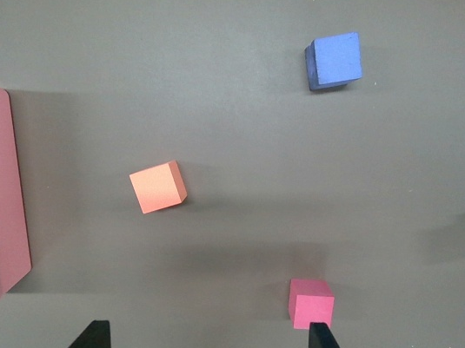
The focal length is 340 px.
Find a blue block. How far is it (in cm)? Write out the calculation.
Pixel: (332, 57)
Opposite edges: (329, 37), (337, 85)
Size in pixels = sqrt((337 - 329)^2 + (85 - 37)^2) = 49 px
Physical size: about 6.2 cm
Distance = focal length * physical size / size in pixels = 340 * 6.2 / 49 = 43.0 cm
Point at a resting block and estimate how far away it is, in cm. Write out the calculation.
Pixel: (158, 186)
Opposite edges: (152, 167), (165, 206)
Size in pixels = sqrt((165 - 152)^2 + (206 - 167)^2) = 41 px
Physical size: about 5.8 cm
Distance = focal length * physical size / size in pixels = 340 * 5.8 / 41 = 48.1 cm
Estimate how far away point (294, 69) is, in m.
0.502
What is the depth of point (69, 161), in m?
0.536
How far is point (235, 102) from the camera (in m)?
0.513
